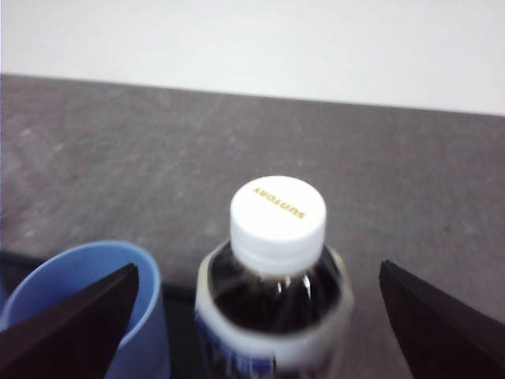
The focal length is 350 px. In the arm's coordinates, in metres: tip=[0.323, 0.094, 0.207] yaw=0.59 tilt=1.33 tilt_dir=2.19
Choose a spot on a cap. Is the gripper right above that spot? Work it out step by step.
Cap: at (278, 211)
Going straight down, the gripper lands at: (261, 273)
Gap right in the picture ≈ 0.007 m
Gap up in the picture ≈ 0.003 m
Picture right, in the arm's axes = (cos(yaw), sin(yaw)) = (cos(0.59), sin(0.59)) = (0.831, 0.556)
Picture up, in the arm's axes = (-sin(yaw), cos(yaw)) = (-0.556, 0.831)
Move = gap right × picture right + gap up × picture up = 0.007 × (0.831, 0.556) + 0.003 × (-0.556, 0.831) = (0.004, 0.006) m
New position = tip + move = (0.323, 0.094) + (0.004, 0.006) = (0.327, 0.100) m
Length of the move = √(0.004² + 0.006²) = 0.007 m
Lined up (within 0.02 m)? 0.007 < 0.02, so yes
